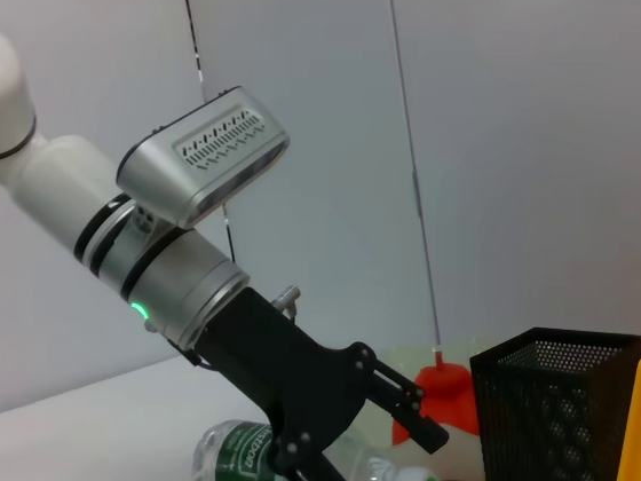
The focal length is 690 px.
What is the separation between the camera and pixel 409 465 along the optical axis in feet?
1.534

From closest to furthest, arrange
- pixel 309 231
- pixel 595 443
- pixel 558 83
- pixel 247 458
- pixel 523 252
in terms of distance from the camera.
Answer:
pixel 595 443, pixel 247 458, pixel 558 83, pixel 523 252, pixel 309 231

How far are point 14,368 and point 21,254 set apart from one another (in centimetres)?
14.1

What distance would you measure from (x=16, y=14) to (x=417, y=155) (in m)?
0.541

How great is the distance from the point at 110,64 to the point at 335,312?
0.451 m

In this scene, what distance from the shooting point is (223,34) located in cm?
95.2

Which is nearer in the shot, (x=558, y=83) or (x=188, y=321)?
(x=188, y=321)

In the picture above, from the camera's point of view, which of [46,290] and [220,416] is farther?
[46,290]

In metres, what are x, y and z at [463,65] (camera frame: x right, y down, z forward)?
(0.131, -0.160, 0.637)

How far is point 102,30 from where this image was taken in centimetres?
94.2

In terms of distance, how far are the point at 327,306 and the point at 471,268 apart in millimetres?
257

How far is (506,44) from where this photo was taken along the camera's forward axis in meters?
0.594

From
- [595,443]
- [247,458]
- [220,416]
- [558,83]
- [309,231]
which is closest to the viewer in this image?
[595,443]

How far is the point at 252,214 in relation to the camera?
0.991 m

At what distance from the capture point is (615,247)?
55.3 cm

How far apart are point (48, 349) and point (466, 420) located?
2.004 ft

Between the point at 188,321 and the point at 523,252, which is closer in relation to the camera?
the point at 188,321

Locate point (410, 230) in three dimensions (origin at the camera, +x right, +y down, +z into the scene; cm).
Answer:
(9.6, -1.0, 73.8)

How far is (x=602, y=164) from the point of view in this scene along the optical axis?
21.50 inches

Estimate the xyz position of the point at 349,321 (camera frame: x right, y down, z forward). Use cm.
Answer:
(3.6, 10.0, 85.8)

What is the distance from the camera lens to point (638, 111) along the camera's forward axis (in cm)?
51.5

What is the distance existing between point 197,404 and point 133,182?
1.600 feet

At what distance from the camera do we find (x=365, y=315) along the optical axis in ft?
2.723
